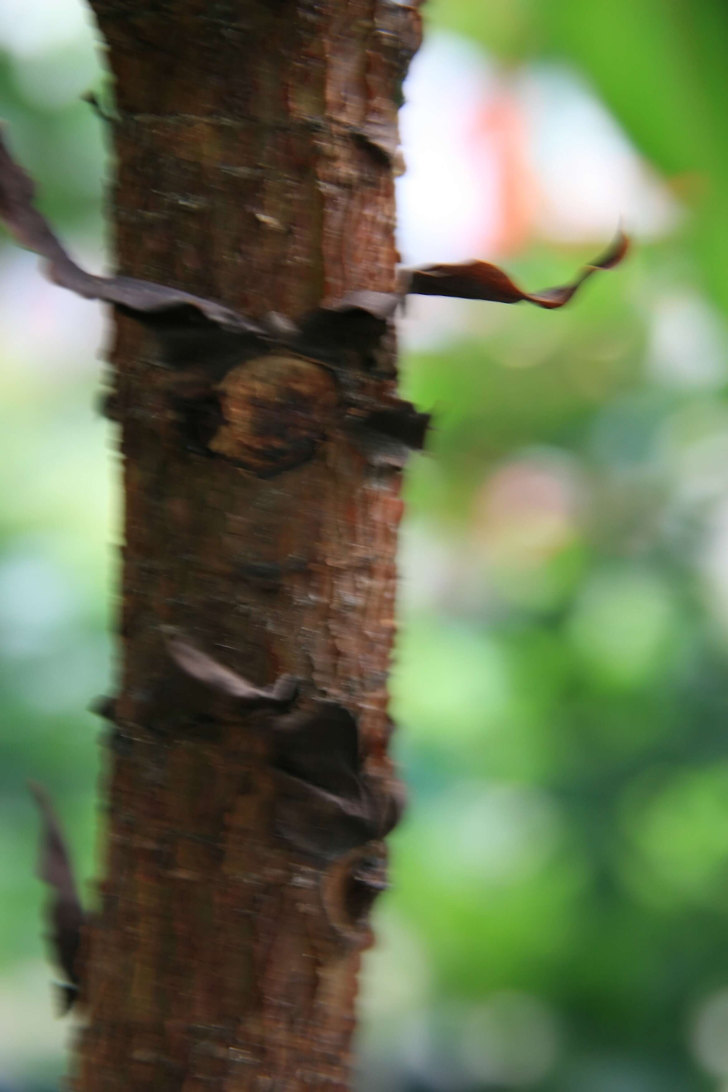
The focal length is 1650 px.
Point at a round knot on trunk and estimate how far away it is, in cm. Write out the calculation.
Pixel: (273, 413)
Endpoints: (225, 457), (321, 367)
Apparent size = sqrt((321 - 225)^2 + (457 - 367)^2) = 132 px
True size ≈ 1.9 cm
Depth = focal length * true size / apparent size = 1650 * 1.9 / 132 = 23.8 cm
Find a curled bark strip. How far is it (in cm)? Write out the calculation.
Pixel: (61, 894)
Endpoints: (39, 785), (72, 1003)
Apparent size = sqrt((72 - 39)^2 + (1003 - 785)^2) = 220 px
True size ≈ 3.6 cm
Depth = focal length * true size / apparent size = 1650 * 3.6 / 220 = 27.0 cm
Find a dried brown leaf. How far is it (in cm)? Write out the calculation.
Pixel: (500, 281)
Endpoints: (402, 287), (620, 261)
Apparent size = sqrt((620 - 402)^2 + (287 - 261)^2) = 220 px
True size ≈ 3.3 cm
Depth = focal length * true size / apparent size = 1650 * 3.3 / 220 = 24.8 cm
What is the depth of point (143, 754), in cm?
25.1
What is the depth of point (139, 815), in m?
0.252
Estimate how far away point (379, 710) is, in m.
0.256
